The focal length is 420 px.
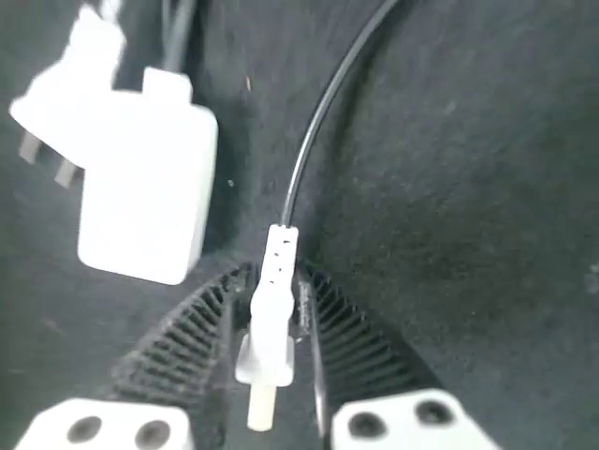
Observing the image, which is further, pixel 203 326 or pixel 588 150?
pixel 588 150

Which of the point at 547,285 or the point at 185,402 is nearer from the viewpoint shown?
the point at 185,402

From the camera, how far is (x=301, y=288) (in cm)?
12.1

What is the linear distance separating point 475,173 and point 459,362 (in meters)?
0.066

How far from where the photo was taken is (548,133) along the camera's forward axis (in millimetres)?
121

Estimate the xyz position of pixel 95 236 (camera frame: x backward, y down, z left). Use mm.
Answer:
(-111, 5, 51)

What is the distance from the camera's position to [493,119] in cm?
12.0

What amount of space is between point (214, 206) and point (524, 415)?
0.434 ft

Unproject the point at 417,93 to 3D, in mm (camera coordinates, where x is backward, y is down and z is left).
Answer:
(-119, -35, -35)

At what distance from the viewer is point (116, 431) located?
0.229 feet

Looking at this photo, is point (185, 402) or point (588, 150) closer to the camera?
point (185, 402)

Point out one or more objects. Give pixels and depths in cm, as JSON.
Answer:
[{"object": "white rectangular socket block", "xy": [145, 187], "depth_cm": 10.8}, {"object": "slim white plug", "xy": [269, 320], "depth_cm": 11.8}, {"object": "white two-prong plug", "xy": [65, 89], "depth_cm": 10.8}]

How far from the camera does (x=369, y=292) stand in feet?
0.457

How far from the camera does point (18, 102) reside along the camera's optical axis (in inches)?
4.84

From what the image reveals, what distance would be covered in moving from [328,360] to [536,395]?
102 millimetres

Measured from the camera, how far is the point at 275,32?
4.52 inches

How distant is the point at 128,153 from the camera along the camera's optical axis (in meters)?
0.105
